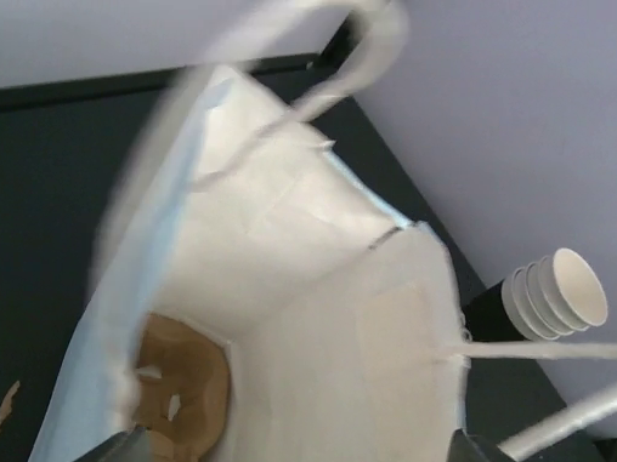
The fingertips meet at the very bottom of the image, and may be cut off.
The tray seen at [180, 412] sits 28.8cm from the gripper's fingertips.
